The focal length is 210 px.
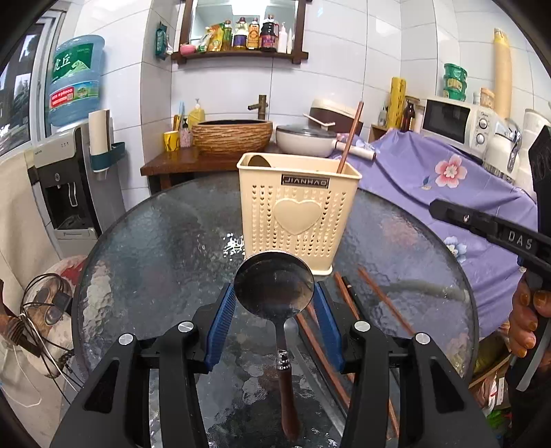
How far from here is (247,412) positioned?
5.60 inches

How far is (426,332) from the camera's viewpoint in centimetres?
21.2

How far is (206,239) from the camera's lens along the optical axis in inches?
14.32

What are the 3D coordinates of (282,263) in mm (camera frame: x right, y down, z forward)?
(4, 18, 123)

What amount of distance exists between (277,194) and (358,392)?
0.209 metres

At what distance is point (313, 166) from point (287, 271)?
0.199 m

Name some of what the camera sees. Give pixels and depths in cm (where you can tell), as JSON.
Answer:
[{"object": "cream utensil holder", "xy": [298, 220], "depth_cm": 25.2}, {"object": "water dispenser", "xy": [69, 193]}, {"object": "glass table", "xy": [165, 258]}, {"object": "steel spoon", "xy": [272, 272], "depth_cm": 12.1}, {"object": "purple flowered cloth", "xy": [448, 179], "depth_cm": 62.6}]

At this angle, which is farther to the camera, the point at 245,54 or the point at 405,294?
the point at 245,54

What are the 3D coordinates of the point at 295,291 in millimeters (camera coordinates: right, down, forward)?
(12, 35, 121)

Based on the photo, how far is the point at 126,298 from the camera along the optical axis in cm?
23.2

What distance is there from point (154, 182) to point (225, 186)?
53.3 centimetres

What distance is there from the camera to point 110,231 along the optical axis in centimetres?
35.5

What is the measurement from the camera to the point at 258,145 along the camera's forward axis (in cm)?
86.6

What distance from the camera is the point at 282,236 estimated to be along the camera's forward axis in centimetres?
26.7

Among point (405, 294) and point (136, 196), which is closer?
point (405, 294)

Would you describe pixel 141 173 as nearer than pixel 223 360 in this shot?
No

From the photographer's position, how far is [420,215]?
0.673m

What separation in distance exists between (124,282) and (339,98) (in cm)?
138.2
